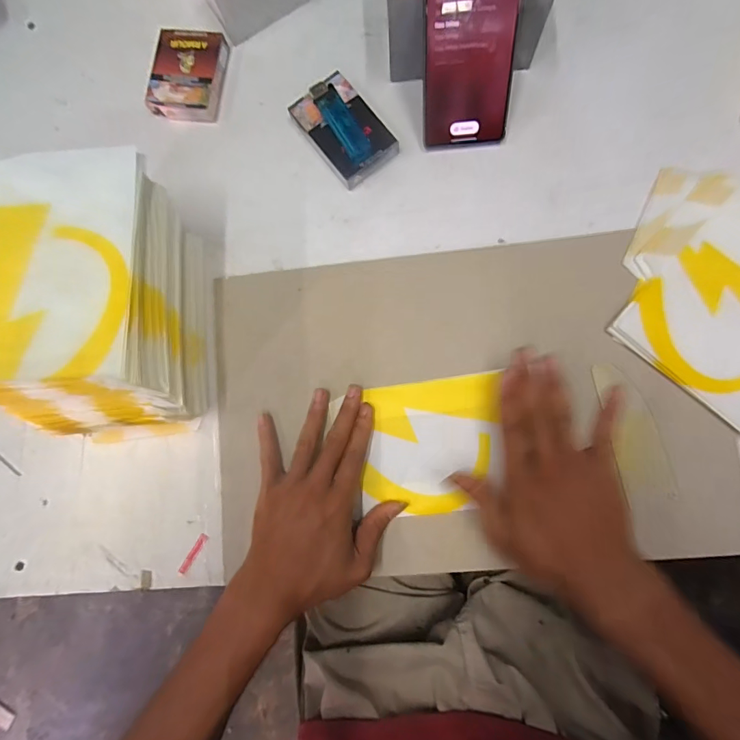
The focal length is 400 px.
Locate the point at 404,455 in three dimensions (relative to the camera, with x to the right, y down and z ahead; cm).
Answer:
(3.0, 7.5, 34.7)

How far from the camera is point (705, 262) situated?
34.1 cm

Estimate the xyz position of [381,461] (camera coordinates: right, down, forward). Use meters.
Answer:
(0.010, 0.080, 0.349)

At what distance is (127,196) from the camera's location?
0.284 meters

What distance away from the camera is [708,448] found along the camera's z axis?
328mm

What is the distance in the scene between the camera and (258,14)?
39.4 centimetres

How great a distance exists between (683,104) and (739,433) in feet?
0.984

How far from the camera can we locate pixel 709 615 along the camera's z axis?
95.8 cm

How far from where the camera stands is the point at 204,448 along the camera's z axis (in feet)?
1.210

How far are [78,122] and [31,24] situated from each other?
0.139m

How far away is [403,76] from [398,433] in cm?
34.0

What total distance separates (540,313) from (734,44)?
318mm

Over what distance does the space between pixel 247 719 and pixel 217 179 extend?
4.176 ft

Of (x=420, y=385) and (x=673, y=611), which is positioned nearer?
(x=673, y=611)

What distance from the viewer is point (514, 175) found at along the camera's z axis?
0.370 metres

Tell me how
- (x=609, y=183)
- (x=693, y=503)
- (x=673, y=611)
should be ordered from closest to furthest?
1. (x=673, y=611)
2. (x=693, y=503)
3. (x=609, y=183)

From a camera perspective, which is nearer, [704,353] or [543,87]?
[704,353]

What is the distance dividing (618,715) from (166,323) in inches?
21.75

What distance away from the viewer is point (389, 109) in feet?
1.287

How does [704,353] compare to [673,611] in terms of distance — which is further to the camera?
[704,353]

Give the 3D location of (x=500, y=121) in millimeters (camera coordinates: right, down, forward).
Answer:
(118, -225, 359)

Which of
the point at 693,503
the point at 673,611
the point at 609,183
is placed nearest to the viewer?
the point at 673,611

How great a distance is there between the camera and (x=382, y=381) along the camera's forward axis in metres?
0.360
